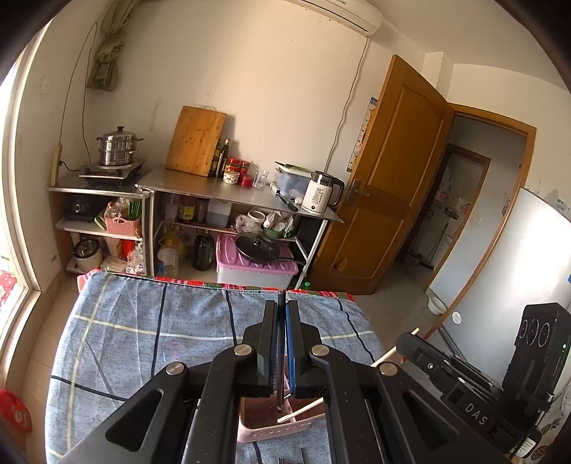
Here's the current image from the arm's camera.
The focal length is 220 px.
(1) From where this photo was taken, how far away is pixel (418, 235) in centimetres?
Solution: 304
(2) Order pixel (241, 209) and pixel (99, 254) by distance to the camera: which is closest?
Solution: pixel (99, 254)
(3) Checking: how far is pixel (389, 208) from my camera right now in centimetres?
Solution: 153
